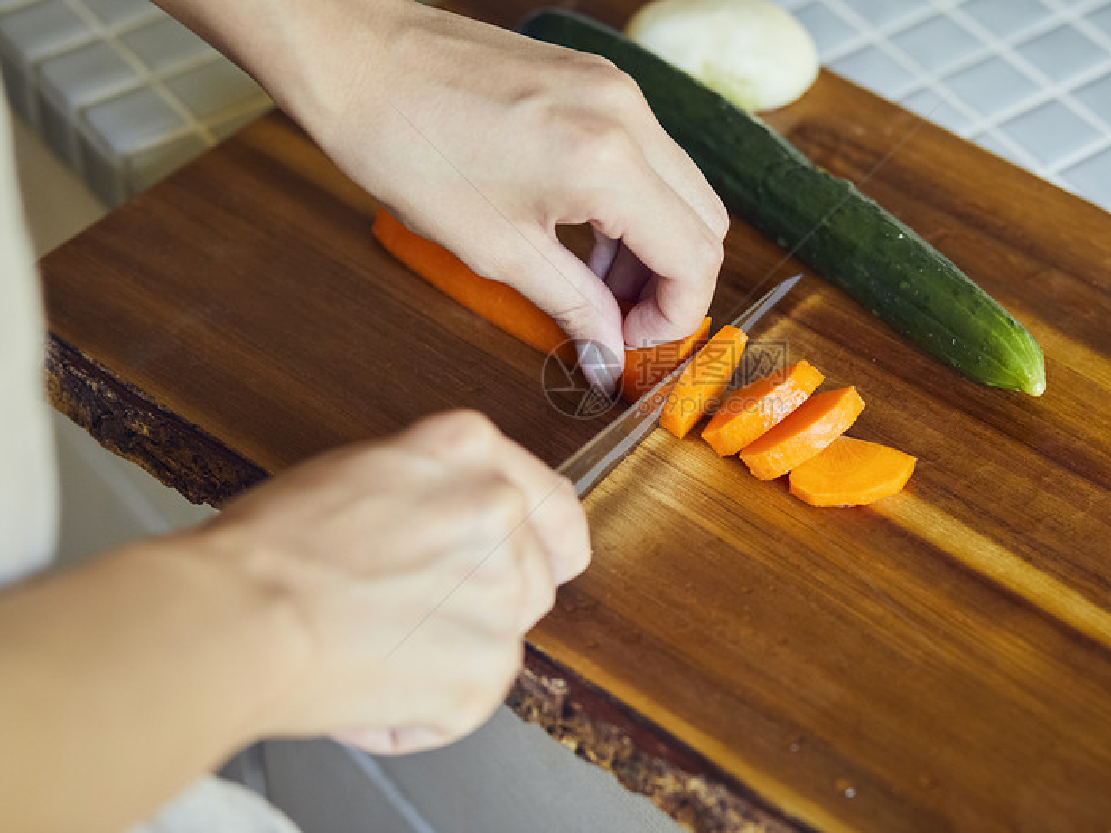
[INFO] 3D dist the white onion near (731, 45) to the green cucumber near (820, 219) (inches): 3.5
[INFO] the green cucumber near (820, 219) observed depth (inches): 23.7
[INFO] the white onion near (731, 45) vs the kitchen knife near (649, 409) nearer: kitchen knife
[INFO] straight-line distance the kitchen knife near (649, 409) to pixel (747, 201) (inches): 3.8
